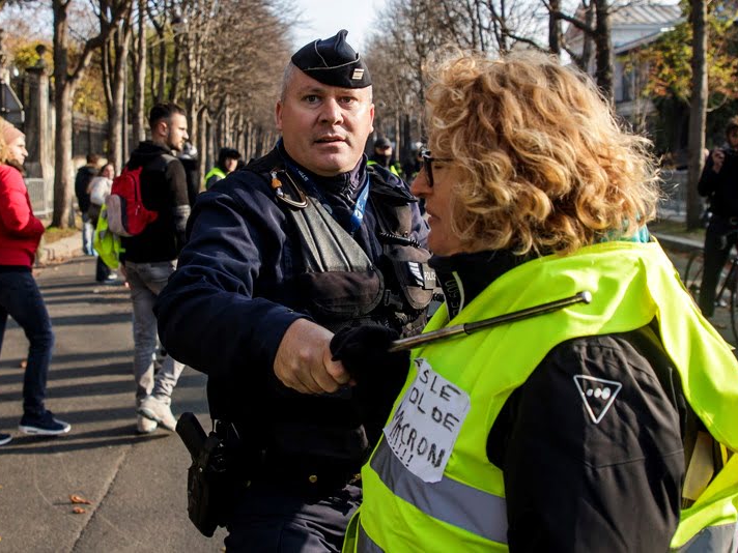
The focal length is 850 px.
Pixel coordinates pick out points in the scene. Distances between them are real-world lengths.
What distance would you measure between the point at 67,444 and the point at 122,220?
1497 mm

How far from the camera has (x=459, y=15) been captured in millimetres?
31120

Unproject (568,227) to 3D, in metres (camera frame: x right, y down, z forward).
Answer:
(0.34, -0.08, 1.45)

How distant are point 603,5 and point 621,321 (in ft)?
45.9

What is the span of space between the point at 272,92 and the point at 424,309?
55609mm

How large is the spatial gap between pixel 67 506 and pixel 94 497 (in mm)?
150

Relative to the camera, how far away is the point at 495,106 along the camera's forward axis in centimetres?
151

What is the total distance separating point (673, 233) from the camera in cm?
1868

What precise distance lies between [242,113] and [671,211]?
46222 millimetres

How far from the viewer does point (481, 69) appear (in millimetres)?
1587

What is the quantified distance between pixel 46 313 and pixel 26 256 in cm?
39

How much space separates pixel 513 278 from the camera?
141cm

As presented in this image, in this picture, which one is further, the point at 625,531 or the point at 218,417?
the point at 218,417

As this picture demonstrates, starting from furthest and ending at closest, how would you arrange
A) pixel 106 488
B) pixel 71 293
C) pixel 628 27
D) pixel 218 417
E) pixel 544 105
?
pixel 628 27 > pixel 71 293 > pixel 106 488 > pixel 218 417 > pixel 544 105

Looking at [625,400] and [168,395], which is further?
[168,395]

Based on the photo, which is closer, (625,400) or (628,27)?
(625,400)

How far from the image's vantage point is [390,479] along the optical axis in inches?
59.5

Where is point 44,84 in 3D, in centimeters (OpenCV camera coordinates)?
(-975, -577, 2575)

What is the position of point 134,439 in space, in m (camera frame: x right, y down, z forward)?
(-1.51, 1.05, 5.52)

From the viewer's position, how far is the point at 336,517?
2181mm

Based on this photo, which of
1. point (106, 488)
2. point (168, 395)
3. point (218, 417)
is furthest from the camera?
point (168, 395)

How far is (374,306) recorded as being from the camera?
2254 mm

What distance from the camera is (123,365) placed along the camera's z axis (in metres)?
7.55
